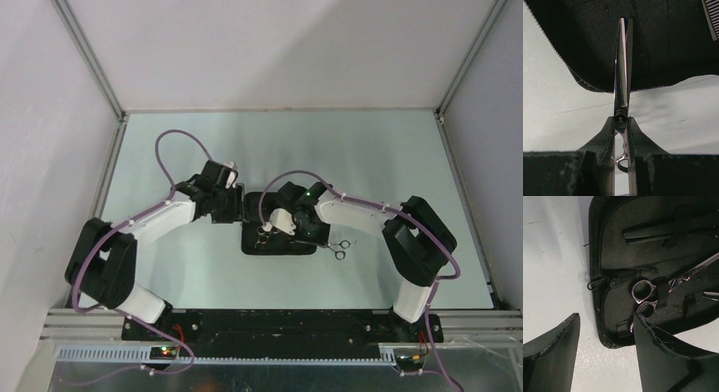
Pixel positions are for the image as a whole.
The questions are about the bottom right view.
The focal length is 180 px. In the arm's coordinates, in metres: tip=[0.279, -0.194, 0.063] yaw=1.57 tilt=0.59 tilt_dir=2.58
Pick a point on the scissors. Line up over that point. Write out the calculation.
Scissors: pixel (678, 280)
Where the gripper would land: (589, 293)
Offset right in the picture: about 0.113 m
Offset up in the picture: about 0.005 m
Picture right, in the arm's axes = (cos(yaw), sin(yaw)) = (cos(1.57), sin(1.57)) = (0.001, 1.000)
Picture up, in the arm's axes = (-sin(yaw), cos(yaw)) = (-1.000, 0.001)
Move = offset right * picture right + offset up * picture up = 0.113 * (0.001, 1.000) + 0.005 * (-1.000, 0.001) = (-0.005, 0.113) m
New position = tip + move = (0.279, -0.194) + (-0.005, 0.113) = (0.274, -0.081) m
Length of the move = sqrt((-0.005)^2 + 0.113^2) = 0.113 m
Lined up before the move (within 0.02 m)? 0.113 >= 0.02, so no
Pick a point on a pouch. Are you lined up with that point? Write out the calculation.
Pouch: pixel (625, 249)
Where the gripper would land: (589, 293)
Offset right in the picture: about 0.035 m
Offset up in the picture: about 0.049 m
Picture right, in the arm's axes = (cos(yaw), sin(yaw)) = (cos(1.57), sin(1.57)) = (0.001, 1.000)
Picture up, in the arm's axes = (-sin(yaw), cos(yaw)) = (-1.000, 0.001)
Move = offset right * picture right + offset up * picture up = 0.035 * (0.001, 1.000) + 0.049 * (-1.000, 0.001) = (-0.049, 0.035) m
New position = tip + move = (0.279, -0.194) + (-0.049, 0.035) = (0.230, -0.159) m
Length of the move = sqrt((-0.049)^2 + 0.035^2) = 0.060 m
Lined up (within 0.02 m)? 0.060 >= 0.02, so no
